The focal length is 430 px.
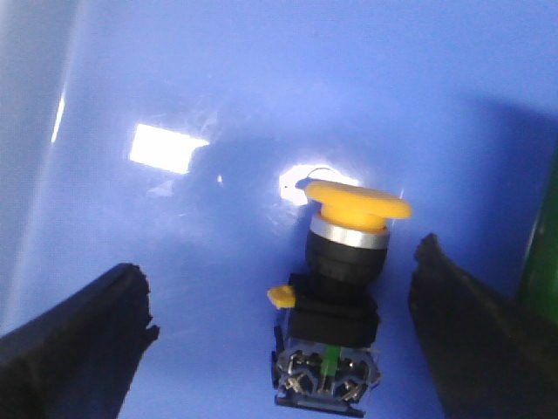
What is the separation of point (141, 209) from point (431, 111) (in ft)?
0.423

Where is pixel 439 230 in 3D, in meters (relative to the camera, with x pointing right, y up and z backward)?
(0.069, -0.017, -0.185)

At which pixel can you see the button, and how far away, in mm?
(336, 297), 151 mm

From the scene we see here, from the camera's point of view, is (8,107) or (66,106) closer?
(8,107)

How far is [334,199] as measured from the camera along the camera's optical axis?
0.488 feet

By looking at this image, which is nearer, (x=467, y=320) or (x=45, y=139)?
(x=467, y=320)

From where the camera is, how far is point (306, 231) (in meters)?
0.180

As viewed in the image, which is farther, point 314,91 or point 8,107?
point 314,91

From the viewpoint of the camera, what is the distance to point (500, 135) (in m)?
0.185

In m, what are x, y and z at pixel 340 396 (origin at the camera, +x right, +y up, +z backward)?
(0.022, -0.073, -0.153)

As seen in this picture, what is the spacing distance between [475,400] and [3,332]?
168 mm

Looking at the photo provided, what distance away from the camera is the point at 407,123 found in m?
0.184

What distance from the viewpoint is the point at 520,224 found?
185mm

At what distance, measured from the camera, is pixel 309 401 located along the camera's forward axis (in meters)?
0.152

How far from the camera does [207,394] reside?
0.588 ft

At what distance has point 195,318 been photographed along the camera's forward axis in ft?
0.585

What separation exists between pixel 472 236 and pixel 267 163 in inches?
3.69

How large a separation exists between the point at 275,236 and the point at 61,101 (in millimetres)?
101
